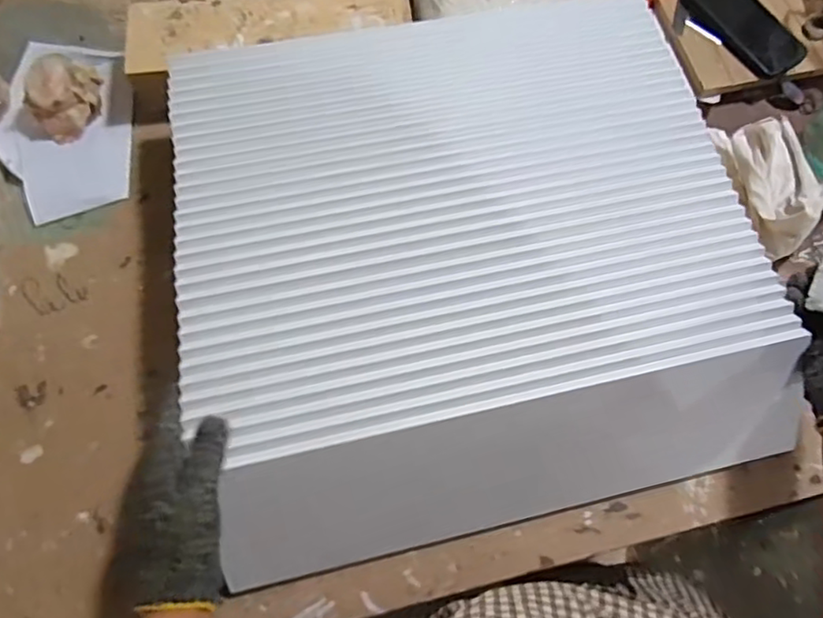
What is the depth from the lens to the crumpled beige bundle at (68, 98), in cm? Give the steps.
Edge pixels: (62, 54), (62, 144)
Actual span across the view: about 10.8 cm
Apparent span = 144 - 54 = 90 px
Focal length: about 610 px
Distance from the camera = focal length * actual span / apparent span = 610 * 10.8 / 90 = 73.2 cm
